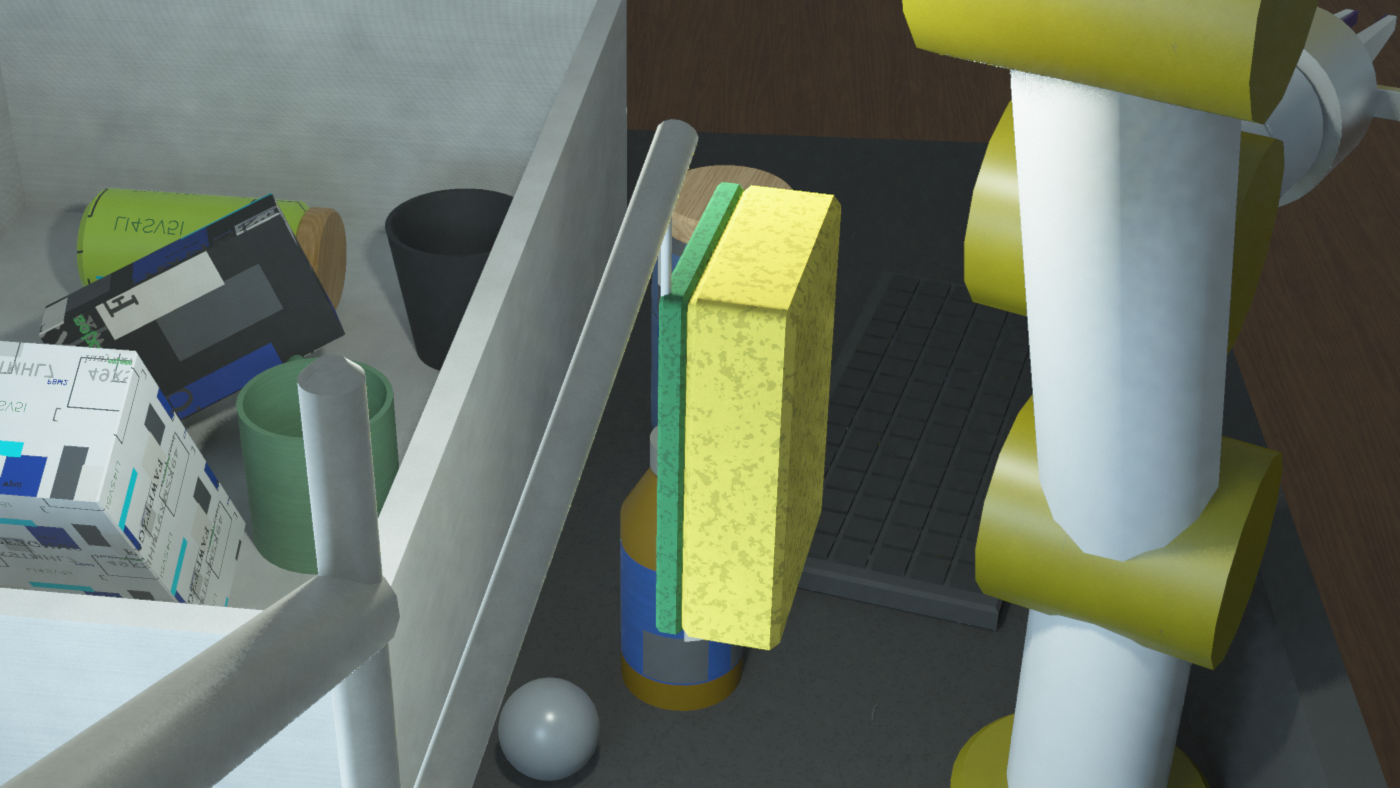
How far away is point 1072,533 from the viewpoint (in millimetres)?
675

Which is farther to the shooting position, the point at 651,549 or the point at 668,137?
the point at 651,549

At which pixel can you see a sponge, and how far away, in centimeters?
(744, 412), 41.9 centimeters

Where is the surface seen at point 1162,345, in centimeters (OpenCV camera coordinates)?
(13.6, -1.4, 57.5)

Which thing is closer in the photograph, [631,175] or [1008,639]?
[1008,639]

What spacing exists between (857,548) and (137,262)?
1.330 feet

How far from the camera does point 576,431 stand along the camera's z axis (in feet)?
1.145

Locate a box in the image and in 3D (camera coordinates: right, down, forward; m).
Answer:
[206, 308], at (-0.248, -0.043, 0.981)

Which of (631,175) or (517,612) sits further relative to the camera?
(631,175)

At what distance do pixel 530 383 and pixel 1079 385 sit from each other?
371 mm

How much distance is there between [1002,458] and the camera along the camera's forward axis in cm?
69.1

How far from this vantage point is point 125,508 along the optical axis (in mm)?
760

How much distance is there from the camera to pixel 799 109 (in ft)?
9.825

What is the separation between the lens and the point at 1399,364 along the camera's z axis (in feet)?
7.851

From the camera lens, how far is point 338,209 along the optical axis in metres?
1.227

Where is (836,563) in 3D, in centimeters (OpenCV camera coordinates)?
(6.5, 8.1, 93.6)

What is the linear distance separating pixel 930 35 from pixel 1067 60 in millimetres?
37

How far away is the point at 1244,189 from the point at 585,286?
0.497m

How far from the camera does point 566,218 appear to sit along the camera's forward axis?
38.74 inches
